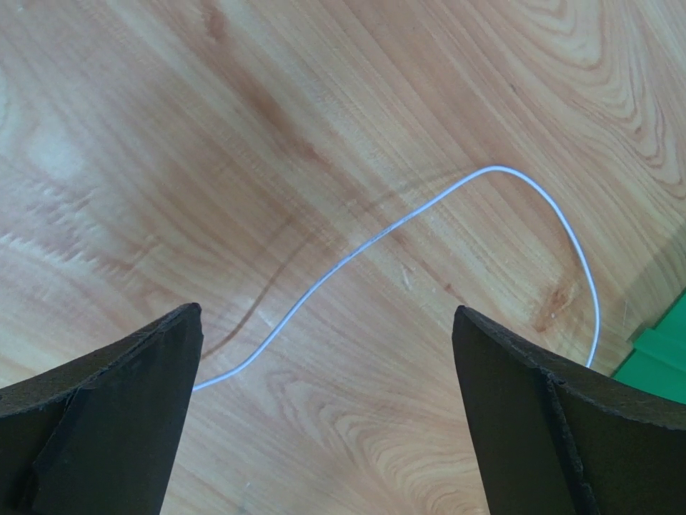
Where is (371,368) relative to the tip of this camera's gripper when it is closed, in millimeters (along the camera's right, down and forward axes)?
(19, 32, 70)

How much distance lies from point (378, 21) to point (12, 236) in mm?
155

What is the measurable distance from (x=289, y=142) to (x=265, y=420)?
0.398ft

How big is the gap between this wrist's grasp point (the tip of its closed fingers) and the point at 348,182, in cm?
6.8

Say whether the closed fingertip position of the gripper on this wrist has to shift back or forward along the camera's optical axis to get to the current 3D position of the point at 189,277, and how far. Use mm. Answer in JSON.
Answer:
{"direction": "forward", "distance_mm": 30}

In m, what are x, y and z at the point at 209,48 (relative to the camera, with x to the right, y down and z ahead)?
(-0.048, -0.074, 0.163)

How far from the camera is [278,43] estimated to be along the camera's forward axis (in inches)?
6.70

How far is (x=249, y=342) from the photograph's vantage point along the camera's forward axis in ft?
0.64

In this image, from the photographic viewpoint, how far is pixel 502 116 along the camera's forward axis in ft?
0.69

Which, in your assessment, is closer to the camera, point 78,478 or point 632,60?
point 78,478

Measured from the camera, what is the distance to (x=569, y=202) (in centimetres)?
23.6

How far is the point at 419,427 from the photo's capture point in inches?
9.36

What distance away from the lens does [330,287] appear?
202mm

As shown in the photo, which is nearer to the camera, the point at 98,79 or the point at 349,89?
the point at 98,79

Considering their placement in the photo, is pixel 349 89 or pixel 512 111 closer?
pixel 349 89

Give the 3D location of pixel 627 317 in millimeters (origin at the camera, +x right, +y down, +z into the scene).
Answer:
(165, 35, 272)

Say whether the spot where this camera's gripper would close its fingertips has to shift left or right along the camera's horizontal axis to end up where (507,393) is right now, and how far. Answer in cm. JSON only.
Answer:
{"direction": "right", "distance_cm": 4.2}

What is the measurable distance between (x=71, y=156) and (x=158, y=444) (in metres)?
0.10

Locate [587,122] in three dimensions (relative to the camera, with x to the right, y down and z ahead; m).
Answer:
(0.119, -0.065, 0.228)

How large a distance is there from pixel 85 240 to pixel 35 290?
25 mm

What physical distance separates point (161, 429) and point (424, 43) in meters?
0.17

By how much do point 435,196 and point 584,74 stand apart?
0.09 metres

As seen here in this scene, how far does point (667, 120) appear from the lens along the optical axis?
0.804 feet

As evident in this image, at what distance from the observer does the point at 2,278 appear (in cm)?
15.7

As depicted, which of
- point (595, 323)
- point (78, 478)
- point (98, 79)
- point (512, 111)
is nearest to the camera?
point (78, 478)

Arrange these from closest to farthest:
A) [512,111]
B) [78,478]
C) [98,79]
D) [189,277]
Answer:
[78,478]
[98,79]
[189,277]
[512,111]

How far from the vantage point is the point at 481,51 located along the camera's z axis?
7.84 inches
